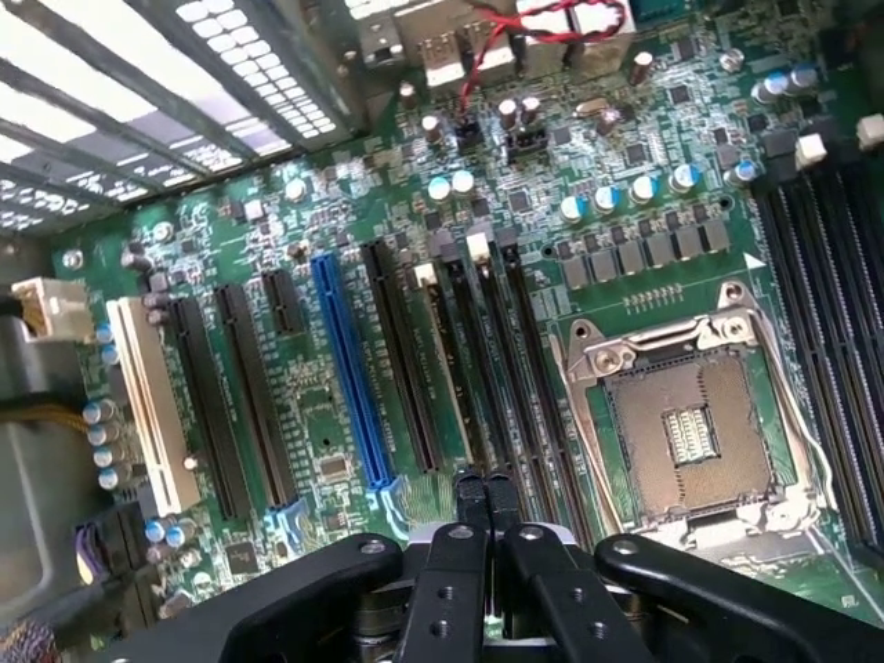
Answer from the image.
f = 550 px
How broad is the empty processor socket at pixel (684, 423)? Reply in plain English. My estimate is 1.9 inches.
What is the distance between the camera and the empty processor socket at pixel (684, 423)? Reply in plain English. That's 7.9 inches.
